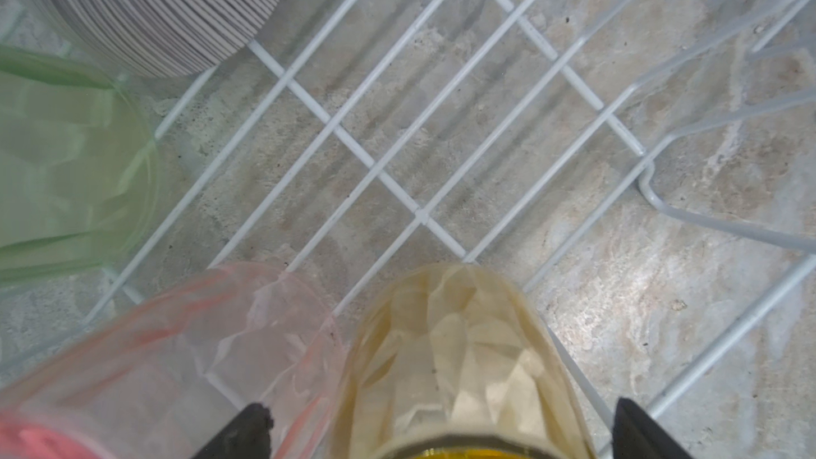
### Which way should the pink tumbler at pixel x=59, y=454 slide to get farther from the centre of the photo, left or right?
left

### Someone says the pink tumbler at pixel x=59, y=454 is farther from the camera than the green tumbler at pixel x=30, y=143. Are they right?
no

